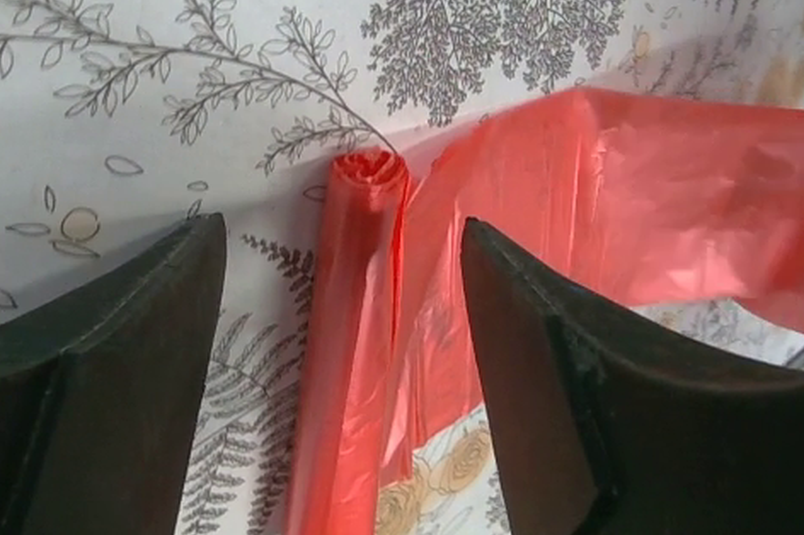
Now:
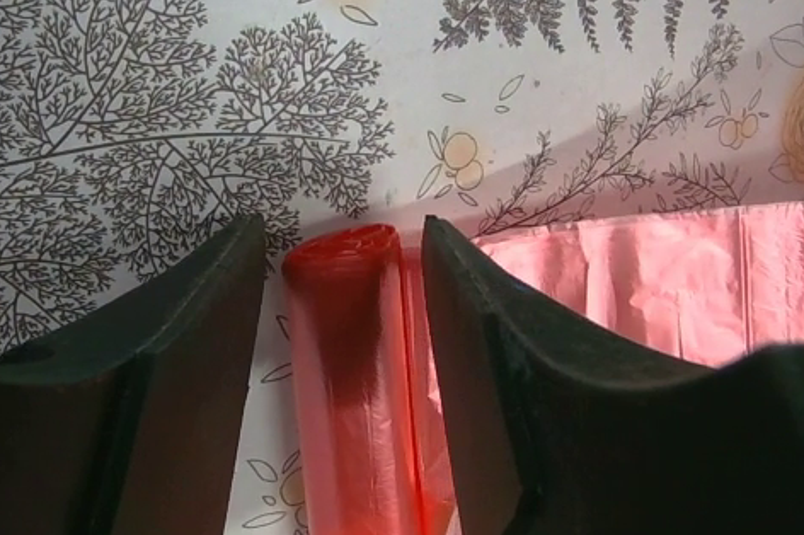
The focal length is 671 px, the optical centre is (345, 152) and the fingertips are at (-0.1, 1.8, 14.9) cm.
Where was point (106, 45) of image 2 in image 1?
out of view
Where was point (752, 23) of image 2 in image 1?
[762, 19]
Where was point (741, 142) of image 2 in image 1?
[739, 97]
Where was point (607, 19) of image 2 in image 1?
out of view
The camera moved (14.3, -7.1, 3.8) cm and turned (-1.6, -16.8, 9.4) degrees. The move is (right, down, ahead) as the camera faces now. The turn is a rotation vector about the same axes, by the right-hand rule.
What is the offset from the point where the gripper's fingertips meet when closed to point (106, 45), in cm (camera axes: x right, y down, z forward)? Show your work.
Match in image 1: out of view, so can't triangulate
Estimated depth ≈ 13.1 cm
Right of the camera = (x - centre x) · depth / focal length = (106 - 345) · 13.1 / 671 = -4.7 cm
Down from the camera = (y - centre y) · depth / focal length = (45 - 152) · 13.1 / 671 = -2.1 cm
From the fingertips = (right, down, depth) - fingertips = (-4.7, -2.1, 13.1) - (-0.1, 1.8, 14.9) = (-4.6, -3.9, -1.8) cm
Between the fingers? no
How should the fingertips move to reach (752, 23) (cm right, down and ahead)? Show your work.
Match in image 1: (762, 19)
Lens distortion: small
Corrected for the turn = (762, 19) rotated by (1.6, 16.8, -9.4) degrees = (1071, -146)
Parallax in x = 1071 - 752 = 319 px
Pixels from centre = 1071 - 345 = 726 px
Depth = (focal length · move right - pixels from centre · move ahead) / parallax = (671 · 14.3 - 726 · 3.8) / 319 = (9595.3 - 2758.8) / 319 = 6836.5 / 319 = 21.4 cm
Right of the camera = (x - centre x) · depth / focal length = (752 - 345) · 21.4 / 671 = 13.0 cm
Down from the camera = (y - centre y) · depth / focal length = (23 - 152) · 21.4 / 671 = -4.1 cm
From the fingertips = (right, down, depth) - fingertips = (13.0, -4.1, 21.4) - (-0.1, 1.8, 14.9) = (13.1, -5.9, 6.5) cm
Between the fingers? no
